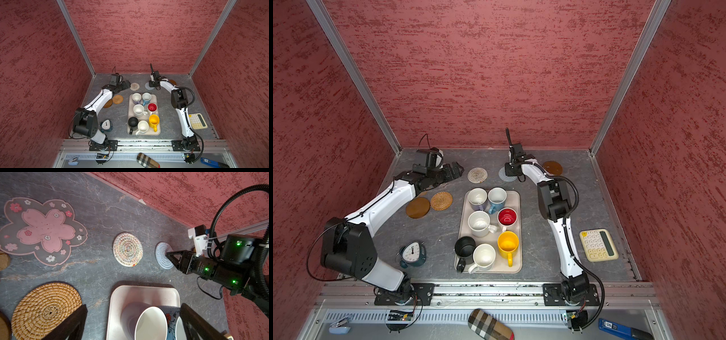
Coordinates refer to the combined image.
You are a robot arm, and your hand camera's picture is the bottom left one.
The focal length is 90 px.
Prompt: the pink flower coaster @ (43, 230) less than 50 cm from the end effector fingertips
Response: Yep.

